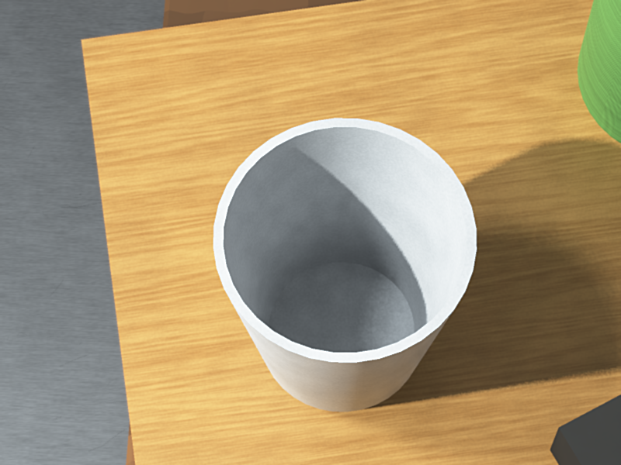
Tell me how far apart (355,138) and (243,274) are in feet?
0.19

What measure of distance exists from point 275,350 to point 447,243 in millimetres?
68

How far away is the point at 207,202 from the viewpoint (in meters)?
0.73

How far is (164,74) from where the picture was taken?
2.466 ft

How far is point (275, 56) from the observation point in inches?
29.69

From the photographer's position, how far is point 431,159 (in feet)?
2.10

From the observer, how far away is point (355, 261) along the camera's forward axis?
2.356 ft

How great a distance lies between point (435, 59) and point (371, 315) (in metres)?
0.10

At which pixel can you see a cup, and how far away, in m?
(344,256), 0.716 m

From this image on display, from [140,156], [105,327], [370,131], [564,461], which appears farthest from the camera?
[105,327]

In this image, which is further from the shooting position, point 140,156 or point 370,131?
point 140,156

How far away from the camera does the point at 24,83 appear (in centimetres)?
160.7

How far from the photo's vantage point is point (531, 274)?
2.370ft

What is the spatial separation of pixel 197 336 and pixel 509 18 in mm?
168

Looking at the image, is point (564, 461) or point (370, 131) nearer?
point (370, 131)

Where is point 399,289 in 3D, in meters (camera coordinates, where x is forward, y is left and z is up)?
(0.716, -0.031, -0.020)

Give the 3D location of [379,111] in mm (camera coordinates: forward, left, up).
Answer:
(746, -25, 44)

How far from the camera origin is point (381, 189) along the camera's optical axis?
2.204 ft
